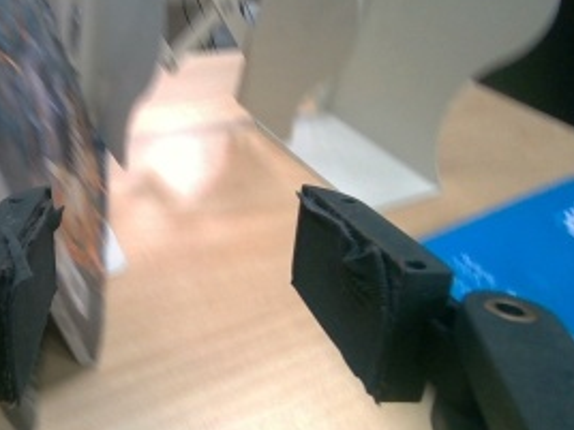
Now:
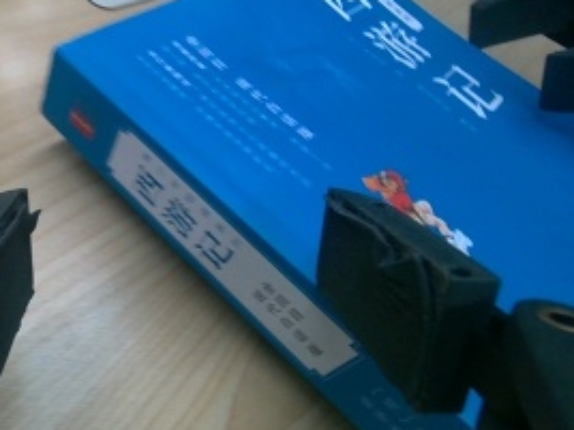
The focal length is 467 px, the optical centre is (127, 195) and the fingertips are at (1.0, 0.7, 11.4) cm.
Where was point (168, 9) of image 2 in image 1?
[447, 237]
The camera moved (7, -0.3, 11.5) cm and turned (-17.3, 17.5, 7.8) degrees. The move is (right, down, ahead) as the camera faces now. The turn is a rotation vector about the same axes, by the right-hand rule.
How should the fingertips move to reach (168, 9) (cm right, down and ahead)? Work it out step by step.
Match in image 1: (447, 237)
Lens distortion: small
Without the rotation = (447, 237) rotated by (17.3, -17.5, -7.8) degrees = (268, 67)
Shift in x = 268 - 168 = 100 px
Pixels from centre = 268 - 127 = 141 px
Depth = (focal length * move right - pixels from centre * move ahead) / shift = (467 * 7 - 141 * 11.5) / 100 = (3269 - 1621.5) / 100 = 1647.5 / 100 = 16.5 cm
Right of the camera = (x - centre x) * depth / focal length = (168 - 127) * 16.5 / 467 = 1.4 cm
Down from the camera = (y - centre y) * depth / focal length = (9 - 195) * 16.5 / 467 = -6.6 cm
Offset = (right, down, depth) - fingertips = (1.4, -6.6, 16.5) - (1.0, 0.7, 11.4) = (0.4, -7.3, 5.1) cm
Would the fingertips close on that exact spot? no
